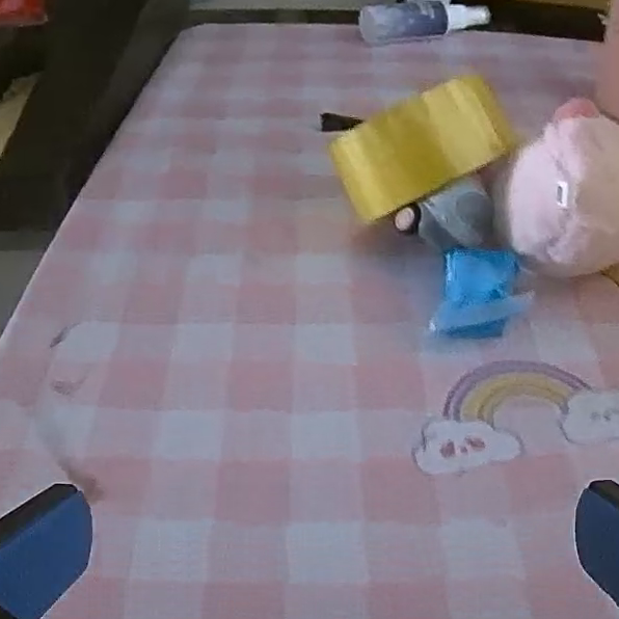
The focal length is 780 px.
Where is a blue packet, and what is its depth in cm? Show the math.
Location: (474, 293)
Edge pixels: (441, 292), (519, 297)
Size in the image = sqrt((519 - 441)**2 + (297 - 292)**2) = 78 px
True size ~ 3.4 cm
Depth = focal length * true size / size in the image = 780 * 3.4 / 78 = 34.0 cm
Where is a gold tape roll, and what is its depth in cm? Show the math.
Location: (422, 147)
Edge pixels: (342, 185), (502, 105)
Size in the image = sqrt((502 - 342)**2 + (185 - 105)**2) = 179 px
True size ~ 8.6 cm
Depth = focal length * true size / size in the image = 780 * 8.6 / 179 = 37.5 cm
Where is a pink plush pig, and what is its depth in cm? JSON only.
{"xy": [583, 210], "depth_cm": 32.5}
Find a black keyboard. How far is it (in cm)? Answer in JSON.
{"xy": [1, 106], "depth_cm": 48.7}
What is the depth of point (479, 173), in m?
0.355
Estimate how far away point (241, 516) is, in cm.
26.3
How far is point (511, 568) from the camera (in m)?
0.248
